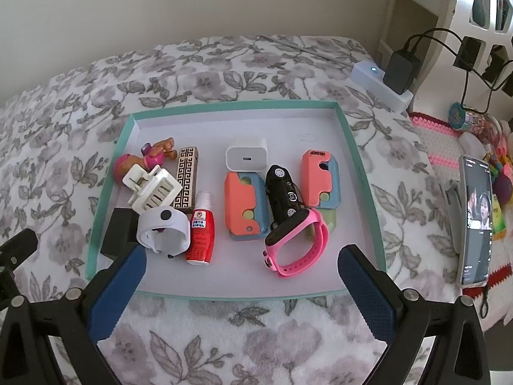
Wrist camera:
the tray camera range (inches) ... 11.5
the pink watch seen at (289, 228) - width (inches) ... 2.3
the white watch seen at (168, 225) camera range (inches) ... 6.9
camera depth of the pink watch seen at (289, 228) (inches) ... 7.0
